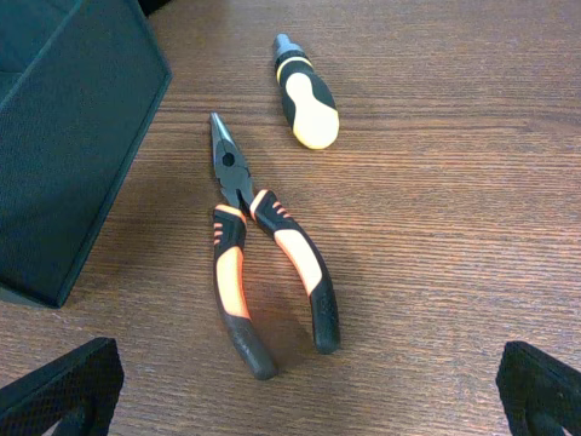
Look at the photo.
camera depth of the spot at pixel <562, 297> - 17.5cm
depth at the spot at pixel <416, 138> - 23.3cm
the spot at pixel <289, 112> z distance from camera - 22.9cm
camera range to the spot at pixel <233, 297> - 18.3cm
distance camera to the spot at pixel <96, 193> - 22.9cm
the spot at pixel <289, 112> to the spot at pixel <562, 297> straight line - 16.9cm
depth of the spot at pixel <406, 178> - 22.0cm
